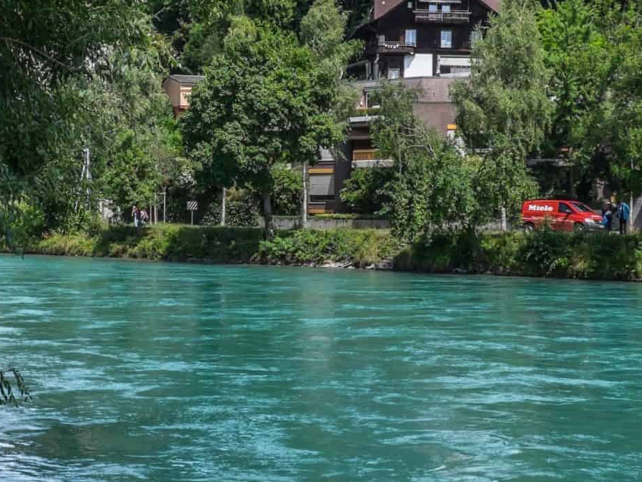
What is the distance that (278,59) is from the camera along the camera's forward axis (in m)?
68.3

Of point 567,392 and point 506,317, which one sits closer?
point 567,392

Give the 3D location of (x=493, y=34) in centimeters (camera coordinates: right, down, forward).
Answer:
(726, -867, 6089)

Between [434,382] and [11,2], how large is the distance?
1678 centimetres

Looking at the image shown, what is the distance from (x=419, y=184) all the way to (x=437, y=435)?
125 ft

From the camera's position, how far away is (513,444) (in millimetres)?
21769

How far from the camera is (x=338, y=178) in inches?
3073

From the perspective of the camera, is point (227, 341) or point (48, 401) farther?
point (227, 341)

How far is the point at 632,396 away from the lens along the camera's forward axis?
26.4 meters

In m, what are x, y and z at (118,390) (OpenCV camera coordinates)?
(-3.76, 2.76, 26.89)

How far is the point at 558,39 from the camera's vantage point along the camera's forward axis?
67630 mm

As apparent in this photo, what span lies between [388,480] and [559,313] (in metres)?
23.2

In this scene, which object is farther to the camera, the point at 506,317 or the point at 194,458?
the point at 506,317

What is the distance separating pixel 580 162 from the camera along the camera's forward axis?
61321 millimetres

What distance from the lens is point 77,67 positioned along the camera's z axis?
13622 mm

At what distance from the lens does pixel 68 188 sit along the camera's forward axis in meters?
14.7

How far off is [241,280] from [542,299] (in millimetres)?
13860

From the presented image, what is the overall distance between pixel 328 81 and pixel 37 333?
35.8 metres

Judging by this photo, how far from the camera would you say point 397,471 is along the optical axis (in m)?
19.8

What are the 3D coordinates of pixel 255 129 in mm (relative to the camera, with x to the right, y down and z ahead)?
(-3070, -5196, 67307)

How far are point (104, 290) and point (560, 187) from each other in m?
26.0

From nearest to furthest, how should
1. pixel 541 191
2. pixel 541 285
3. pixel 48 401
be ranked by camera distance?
pixel 48 401 < pixel 541 285 < pixel 541 191

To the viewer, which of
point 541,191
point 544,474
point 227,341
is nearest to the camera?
point 544,474
